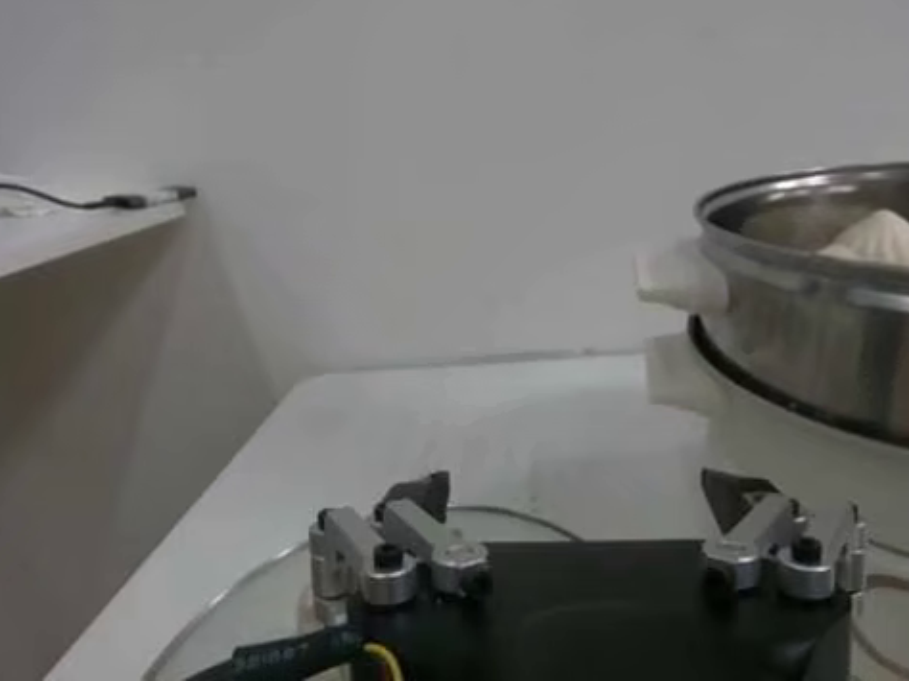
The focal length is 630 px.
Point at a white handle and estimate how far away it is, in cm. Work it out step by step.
Position in the image: (681, 282)
Edge pixels: (635, 277), (723, 277)
Apparent size = 723 − 635 = 88 px
Real size ≈ 4.7 cm
Depth = focal length × real size ÷ apparent size = 630 × 4.7 ÷ 88 = 33.6 cm
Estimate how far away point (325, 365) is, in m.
0.732
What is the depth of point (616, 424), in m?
0.571
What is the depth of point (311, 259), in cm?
68.8
